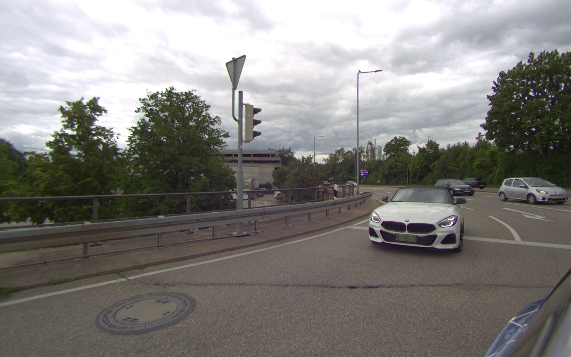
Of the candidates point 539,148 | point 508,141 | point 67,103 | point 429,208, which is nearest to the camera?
point 429,208

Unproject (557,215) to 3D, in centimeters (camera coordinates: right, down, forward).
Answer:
(1035, 147, 1108)

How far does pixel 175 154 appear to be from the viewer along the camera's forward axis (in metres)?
19.2

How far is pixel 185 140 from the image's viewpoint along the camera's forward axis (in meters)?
21.6

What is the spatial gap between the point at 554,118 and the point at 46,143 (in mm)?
47791

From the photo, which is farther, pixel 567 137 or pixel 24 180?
pixel 567 137

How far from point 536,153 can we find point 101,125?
51.1 meters

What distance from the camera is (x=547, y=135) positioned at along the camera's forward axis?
1261 inches

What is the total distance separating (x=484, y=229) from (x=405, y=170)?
227 feet

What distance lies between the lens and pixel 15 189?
19.9 meters

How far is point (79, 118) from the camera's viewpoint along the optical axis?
71.6 ft

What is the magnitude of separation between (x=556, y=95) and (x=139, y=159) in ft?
139

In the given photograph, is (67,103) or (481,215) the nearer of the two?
(481,215)

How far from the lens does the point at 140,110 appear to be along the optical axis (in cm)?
2258

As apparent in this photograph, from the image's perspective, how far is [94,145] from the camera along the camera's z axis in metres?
22.2

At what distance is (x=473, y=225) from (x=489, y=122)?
36282mm

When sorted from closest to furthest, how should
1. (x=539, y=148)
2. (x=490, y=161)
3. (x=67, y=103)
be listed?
(x=67, y=103), (x=539, y=148), (x=490, y=161)

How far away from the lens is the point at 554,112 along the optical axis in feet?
104

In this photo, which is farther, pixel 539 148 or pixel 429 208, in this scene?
pixel 539 148

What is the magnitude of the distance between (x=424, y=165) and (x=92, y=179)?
62317mm

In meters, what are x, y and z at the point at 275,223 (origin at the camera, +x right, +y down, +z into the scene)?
(-0.19, 1.43, 9.14)

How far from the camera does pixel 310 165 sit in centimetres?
4801

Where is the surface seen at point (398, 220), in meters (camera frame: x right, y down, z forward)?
(2.39, 0.90, 6.05)
